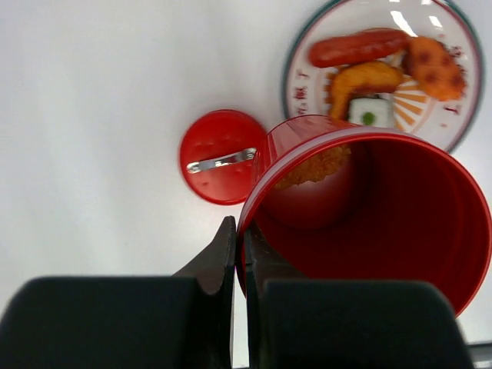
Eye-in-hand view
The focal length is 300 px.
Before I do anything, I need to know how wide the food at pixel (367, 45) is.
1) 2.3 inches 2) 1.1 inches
2

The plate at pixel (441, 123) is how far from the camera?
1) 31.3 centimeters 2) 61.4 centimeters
1

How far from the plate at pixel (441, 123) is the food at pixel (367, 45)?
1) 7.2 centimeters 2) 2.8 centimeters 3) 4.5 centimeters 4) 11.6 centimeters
4

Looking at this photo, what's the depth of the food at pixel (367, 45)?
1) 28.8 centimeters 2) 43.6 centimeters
1

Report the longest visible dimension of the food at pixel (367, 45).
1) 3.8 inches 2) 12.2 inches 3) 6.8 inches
1

